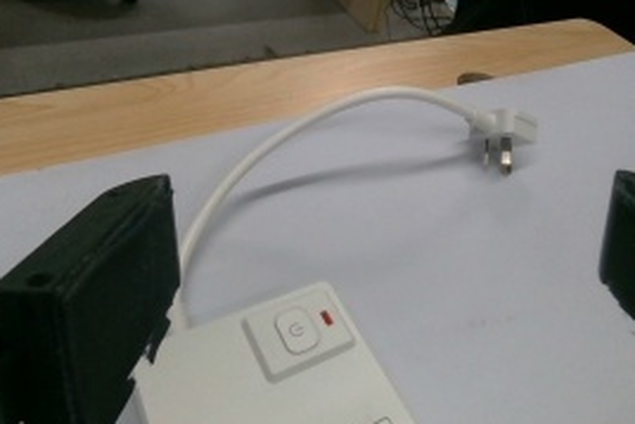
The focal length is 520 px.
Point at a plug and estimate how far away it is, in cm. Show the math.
Position in the image: (503, 126)
Edges: (484, 155), (516, 111)
Apparent size = sqrt((516 - 484)^2 + (155 - 111)^2) = 54 px
Actual size ≈ 3.6 cm
Distance from the camera = focal length * actual size / apparent size = 520 * 3.6 / 54 = 34.7 cm
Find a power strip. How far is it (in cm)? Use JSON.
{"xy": [266, 382], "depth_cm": 18.7}
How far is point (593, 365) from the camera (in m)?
0.243
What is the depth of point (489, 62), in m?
0.481
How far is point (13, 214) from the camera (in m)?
0.252
